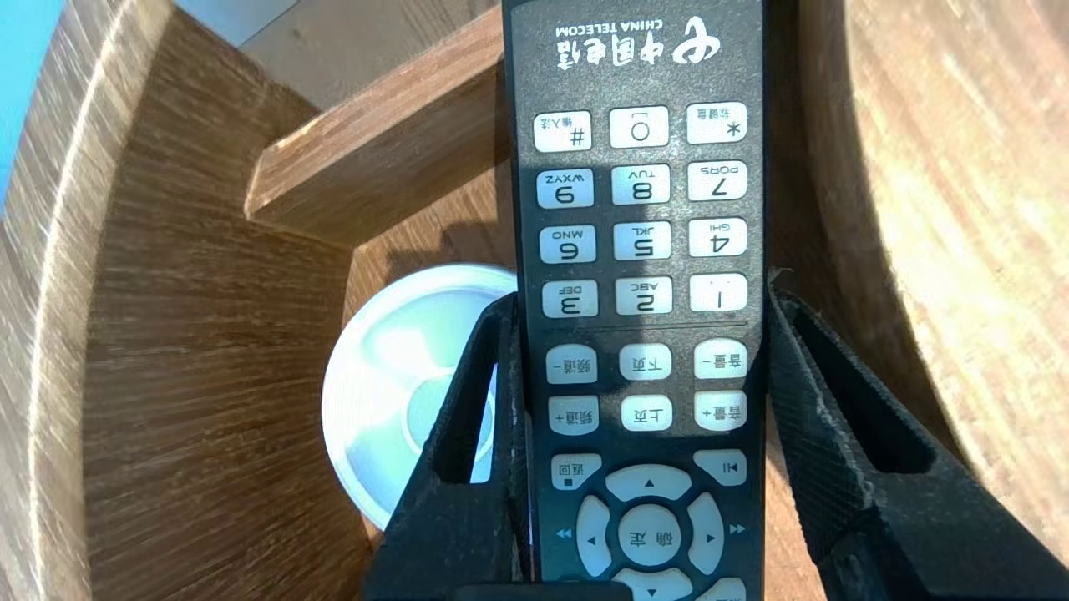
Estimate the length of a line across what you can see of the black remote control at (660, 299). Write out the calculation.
Actual span ≈ 4.4 cm
Edges: (520, 301), (764, 299)
Span in pixels = sqrt((764 - 520)^2 + (301 - 299)^2) = 244 px
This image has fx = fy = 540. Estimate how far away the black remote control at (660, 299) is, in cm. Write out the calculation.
Distance from the camera = focal length * actual span / span in pixels = 540 * 4.4 / 244 = 9.7 cm
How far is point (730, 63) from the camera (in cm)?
9.0
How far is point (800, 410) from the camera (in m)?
0.086
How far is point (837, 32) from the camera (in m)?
0.087
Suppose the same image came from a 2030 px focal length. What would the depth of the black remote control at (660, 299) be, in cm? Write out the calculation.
Distance from the camera = focal length * actual span / span in pixels = 2030 * 4.4 / 244 = 36.6 cm
